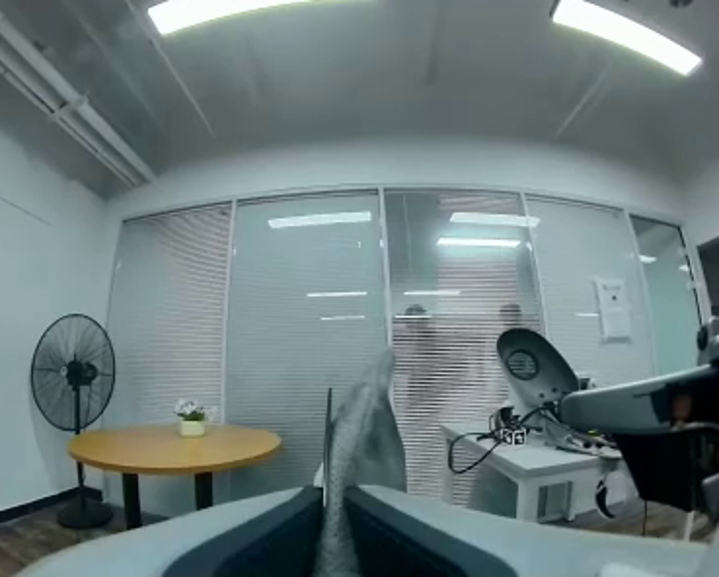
camera depth of the spot at pixel (184,102) = 2.3m
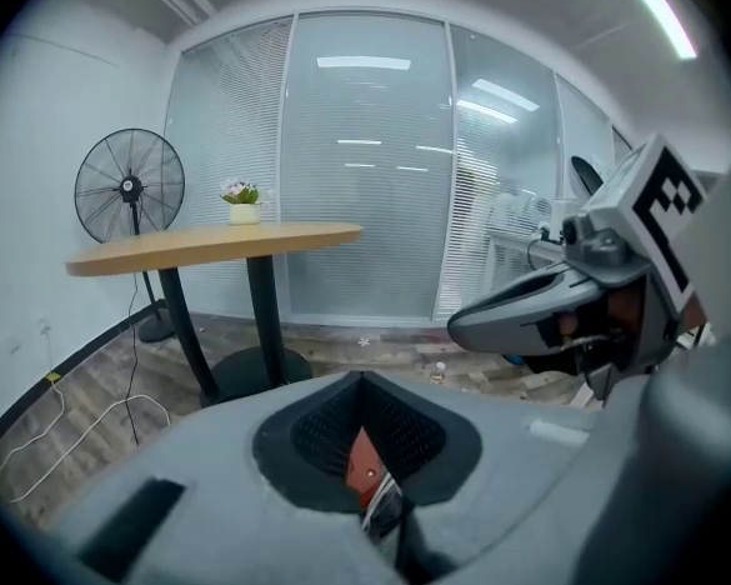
camera depth of the potted plant at (244,194) = 0.6m
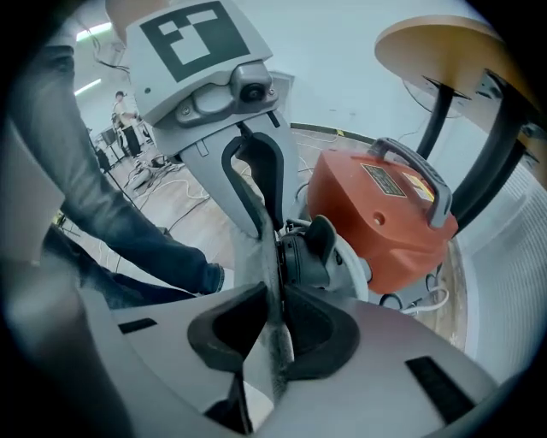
camera depth of the spot at pixel (369,264) = 0.1m
